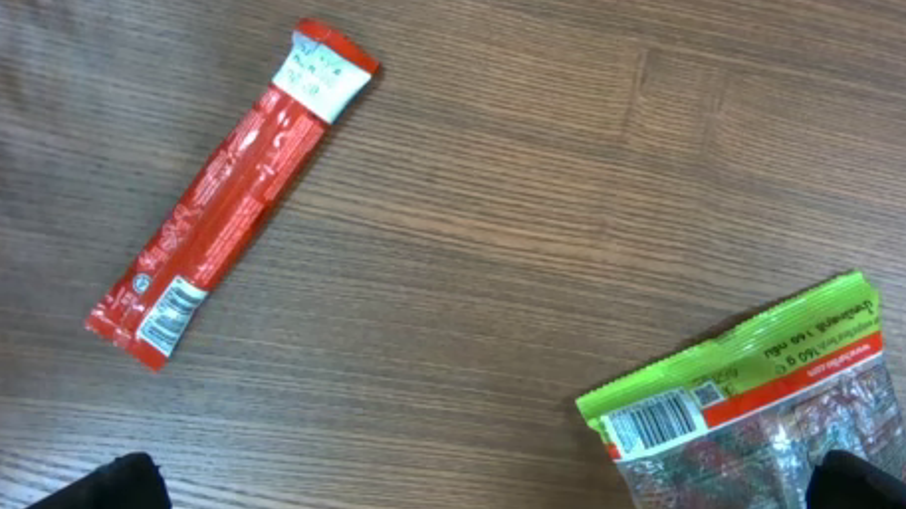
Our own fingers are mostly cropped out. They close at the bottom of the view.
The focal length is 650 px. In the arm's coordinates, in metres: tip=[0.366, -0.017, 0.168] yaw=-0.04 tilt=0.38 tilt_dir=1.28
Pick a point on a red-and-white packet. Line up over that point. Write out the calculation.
Red-and-white packet: at (139, 317)
Spot straight below the gripper: (447, 303)
Gap right in the image ≈ -0.122 m
Gap up in the image ≈ -0.004 m
Image right, in the arm's axes = (cos(yaw), sin(yaw)) = (cos(-0.04), sin(-0.04)) = (0.999, -0.040)
Image up, in the arm's axes = (-sin(yaw), cos(yaw)) = (0.040, 0.999)
Move = gap right · image right + gap up · image up = -0.122 · (0.999, -0.040) + (-0.004) · (0.040, 0.999) = (-0.122, 0.001) m
Target = tip + move = (0.366, -0.017) + (-0.122, 0.001) = (0.244, -0.016) m
Distance to move = √((-0.122)² + 0.001²) = 0.122 m
Lined up to begin with (within 0.02 m)? 0.122 ≥ 0.02, so no
